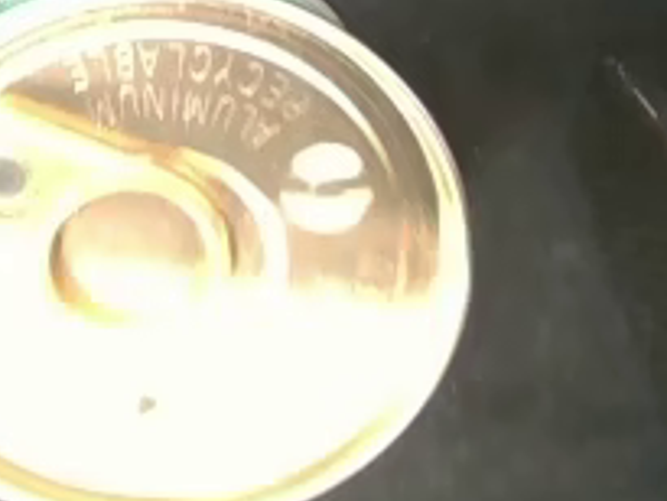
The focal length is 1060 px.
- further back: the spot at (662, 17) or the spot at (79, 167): The spot at (662, 17).
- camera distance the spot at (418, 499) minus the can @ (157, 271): 74 millimeters.
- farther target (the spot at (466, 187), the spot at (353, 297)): The spot at (466, 187).
